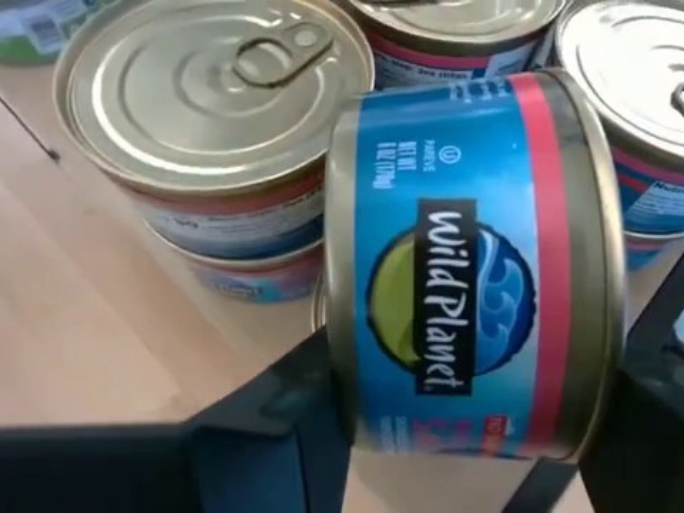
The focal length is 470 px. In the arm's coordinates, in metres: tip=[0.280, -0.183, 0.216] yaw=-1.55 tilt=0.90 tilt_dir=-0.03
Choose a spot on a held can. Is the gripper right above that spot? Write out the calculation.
Held can: at (469, 271)
Going straight down, the gripper lands at: (450, 337)
Offset right in the image ≈ -0.003 m
Offset up in the image ≈ -0.006 m (as if seen from straight overhead; perspective puts the point's pixel above the landing spot)
Image right, in the arm's axes = (cos(yaw), sin(yaw)) = (cos(-1.55), sin(-1.55)) = (0.021, -1.000)
Image up, in the arm's axes = (-sin(yaw), cos(yaw)) = (1.000, 0.021)
Move = offset right × image right + offset up × image up = -0.003 × (0.021, -1.000) + (-0.006) × (1.000, 0.021) = (-0.006, 0.003) m
Target = tip + move = (0.280, -0.183) + (-0.006, 0.003) = (0.274, -0.180) m
Distance to move = √((-0.006)² + 0.003²) = 0.007 m
Lined up (within 0.02 m)? 0.007 < 0.02, so yes
